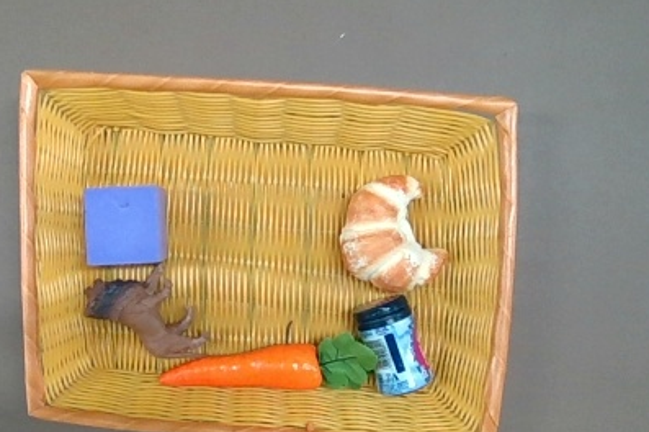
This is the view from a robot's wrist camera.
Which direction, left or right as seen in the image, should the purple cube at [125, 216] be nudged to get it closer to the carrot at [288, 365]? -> right
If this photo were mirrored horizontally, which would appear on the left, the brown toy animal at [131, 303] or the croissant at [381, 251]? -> the croissant
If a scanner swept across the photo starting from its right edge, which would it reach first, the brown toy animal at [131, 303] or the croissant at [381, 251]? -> the croissant
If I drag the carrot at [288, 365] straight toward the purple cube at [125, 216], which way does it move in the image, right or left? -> left
